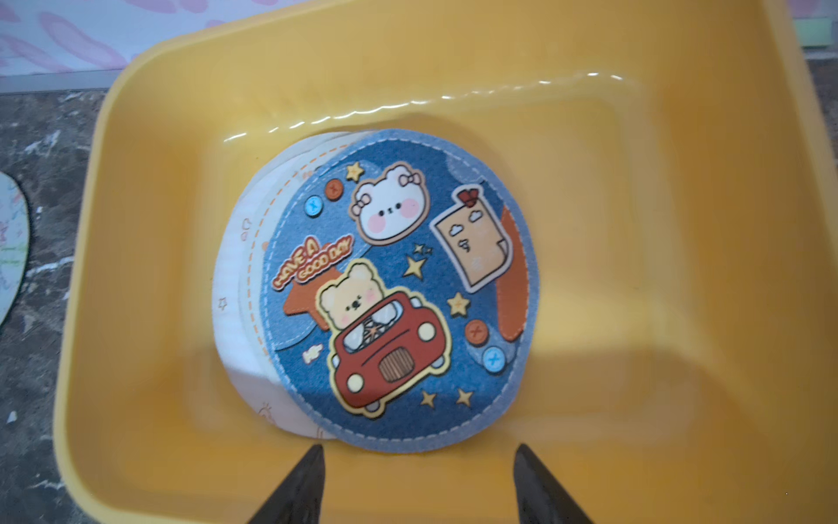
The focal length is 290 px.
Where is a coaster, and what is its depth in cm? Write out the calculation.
Pixel: (394, 291)
Edge pixels: (319, 168), (481, 430)
Span in pixels = √((481 − 319)² + (430 − 168)²) = 308 px
Real span ≈ 18.2 cm
Distance = focal length × real span ÷ span in pixels = 290 × 18.2 ÷ 308 = 17.1 cm
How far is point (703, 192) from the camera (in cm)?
15.3
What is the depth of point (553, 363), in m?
0.176
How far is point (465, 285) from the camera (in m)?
0.173
